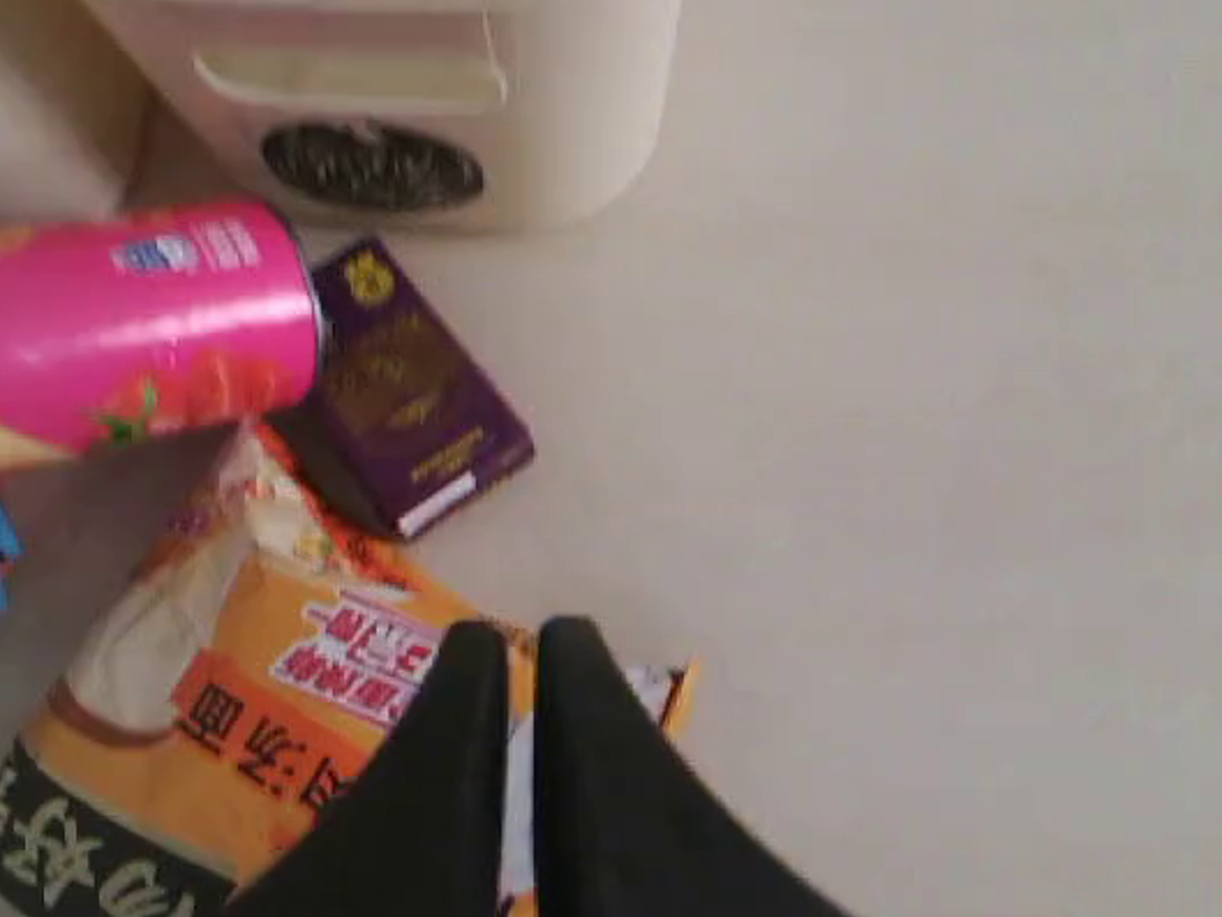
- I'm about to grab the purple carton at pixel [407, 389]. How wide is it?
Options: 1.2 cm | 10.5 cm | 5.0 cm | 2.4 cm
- 5.0 cm
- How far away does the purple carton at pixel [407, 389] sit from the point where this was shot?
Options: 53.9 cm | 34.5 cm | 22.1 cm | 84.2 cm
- 34.5 cm
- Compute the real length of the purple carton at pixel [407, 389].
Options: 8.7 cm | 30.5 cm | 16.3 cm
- 8.7 cm
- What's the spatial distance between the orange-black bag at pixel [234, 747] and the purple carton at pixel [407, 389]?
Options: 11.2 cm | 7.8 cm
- 11.2 cm
